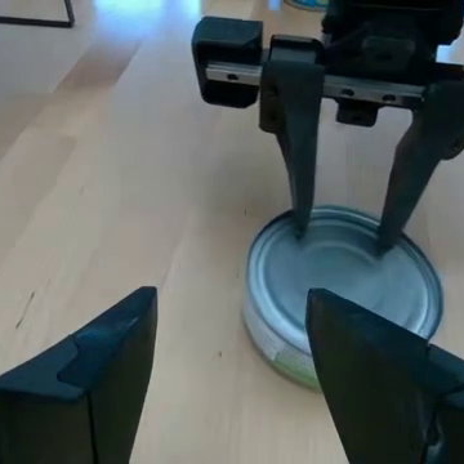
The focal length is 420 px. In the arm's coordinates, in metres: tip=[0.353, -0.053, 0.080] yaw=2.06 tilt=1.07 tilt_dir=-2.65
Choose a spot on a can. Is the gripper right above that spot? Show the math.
Can: pixel (330, 262)
Spot straight below the gripper: (207, 422)
Offset right in the image ≈ 0.065 m
Offset up in the image ≈ 0.075 m
Image right, in the arm's axes = (cos(yaw), sin(yaw)) = (cos(2.06), sin(2.06)) = (-0.470, 0.883)
Image up, in the arm's axes = (-sin(yaw), cos(yaw)) = (-0.883, -0.470)
Move = offset right * image right + offset up * image up = 0.065 * (-0.470, 0.883) + 0.075 * (-0.883, -0.470) = (-0.097, 0.022) m
Goal = tip + move = (0.353, -0.053) + (-0.097, 0.022) = (0.256, -0.031) m
Length of the move = sqrt((-0.097)^2 + 0.022^2) = 0.099 m
Lined up (within 0.02 m)? 0.099 >= 0.02, so no
